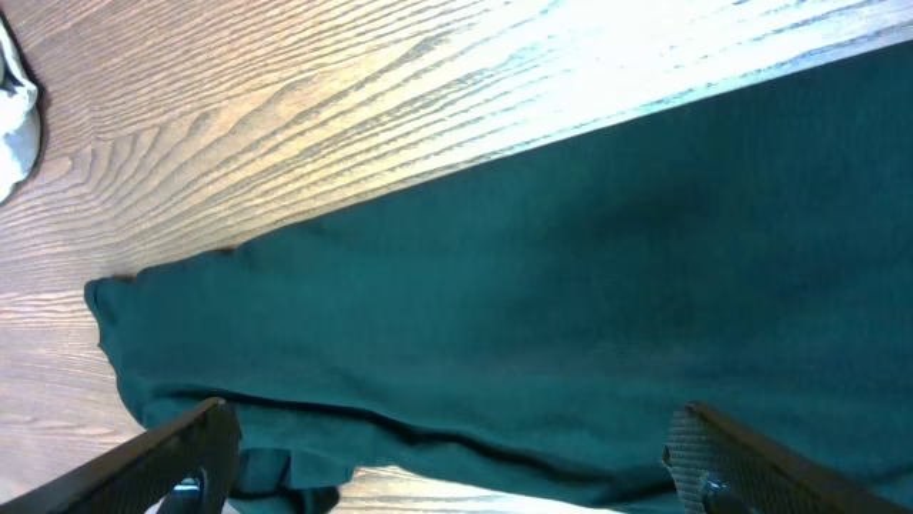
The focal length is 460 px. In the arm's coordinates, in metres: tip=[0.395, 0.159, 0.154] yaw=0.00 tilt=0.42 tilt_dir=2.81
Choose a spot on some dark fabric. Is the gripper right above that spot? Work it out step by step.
Dark fabric: at (467, 333)
Spot straight below the gripper: (577, 239)
Gap right in the image ≈ -0.059 m
Gap up in the image ≈ -0.064 m
Image right, in the arm's axes = (cos(yaw), sin(yaw)) = (cos(0.00), sin(0.00)) = (1.000, 0.000)
Image up, in the arm's axes = (-sin(yaw), cos(yaw)) = (0.000, 1.000)
Move = gap right × image right + gap up × image up = -0.059 × (1.000, 0.000) + (-0.064) × (0.000, 1.000) = (-0.059, -0.064) m
Target = tip + move = (0.395, 0.159) + (-0.059, -0.064) = (0.336, 0.095) m
Distance to move = √((-0.059)² + (-0.064)²) = 0.087 m
Lined up (within 0.02 m)? 0.087 ≥ 0.02, so no
